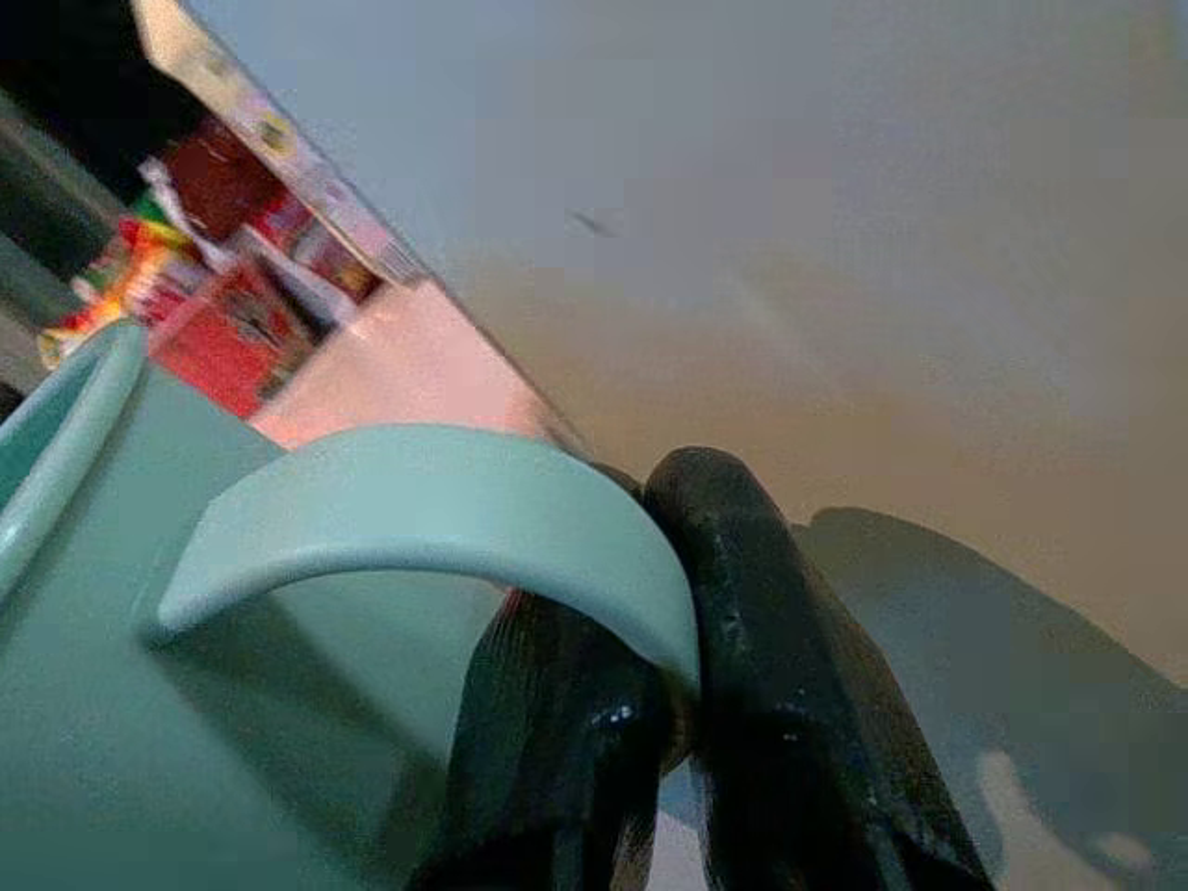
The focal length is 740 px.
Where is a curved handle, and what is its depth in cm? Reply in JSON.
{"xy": [502, 509], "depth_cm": 6.1}
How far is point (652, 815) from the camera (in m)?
0.06
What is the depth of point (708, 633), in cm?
6.3
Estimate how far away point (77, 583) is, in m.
0.06
